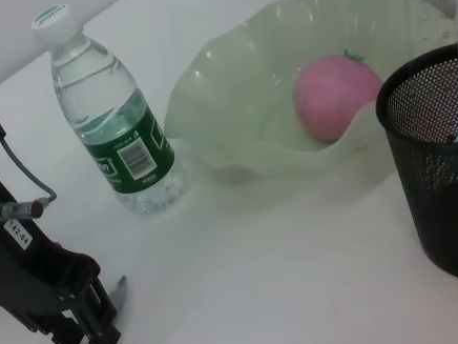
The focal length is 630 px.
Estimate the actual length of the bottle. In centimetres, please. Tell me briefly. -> Probably 17.8 cm.
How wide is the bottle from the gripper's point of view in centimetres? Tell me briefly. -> I'd say 5.9 cm.
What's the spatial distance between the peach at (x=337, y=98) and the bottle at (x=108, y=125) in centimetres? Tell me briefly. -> About 16.4 cm apart.
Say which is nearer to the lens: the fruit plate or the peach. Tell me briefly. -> Closer: the peach
